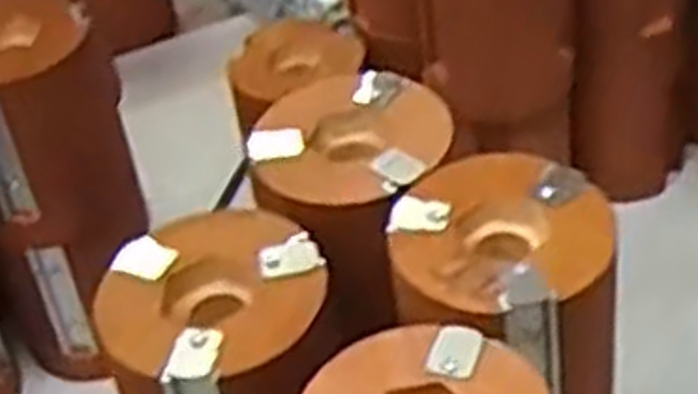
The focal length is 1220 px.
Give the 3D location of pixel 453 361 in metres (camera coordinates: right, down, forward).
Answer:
(0.033, 0.051, 0.388)

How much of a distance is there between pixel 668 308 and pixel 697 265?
37 millimetres

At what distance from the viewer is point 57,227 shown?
613mm

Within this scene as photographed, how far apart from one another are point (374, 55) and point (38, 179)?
20.9 centimetres

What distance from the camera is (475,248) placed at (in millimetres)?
439

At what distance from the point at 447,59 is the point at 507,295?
0.252 meters

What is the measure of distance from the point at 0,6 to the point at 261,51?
0.168 m

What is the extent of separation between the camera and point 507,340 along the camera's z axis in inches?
16.11

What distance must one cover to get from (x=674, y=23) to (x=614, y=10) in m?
0.052

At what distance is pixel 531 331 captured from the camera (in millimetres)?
412

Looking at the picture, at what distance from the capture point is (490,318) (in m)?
0.403

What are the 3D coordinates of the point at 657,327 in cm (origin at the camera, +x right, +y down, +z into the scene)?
(16.3, 6.8, 64.7)

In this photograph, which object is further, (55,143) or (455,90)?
(455,90)

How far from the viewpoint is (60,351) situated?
2.142 ft

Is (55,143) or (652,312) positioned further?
(652,312)

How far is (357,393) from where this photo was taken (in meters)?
0.385

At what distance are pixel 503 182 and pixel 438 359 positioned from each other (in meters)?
0.086

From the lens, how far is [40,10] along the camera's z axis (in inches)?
23.28

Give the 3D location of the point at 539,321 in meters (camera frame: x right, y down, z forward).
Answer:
(0.064, 0.041, 0.412)

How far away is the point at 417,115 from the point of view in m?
0.474
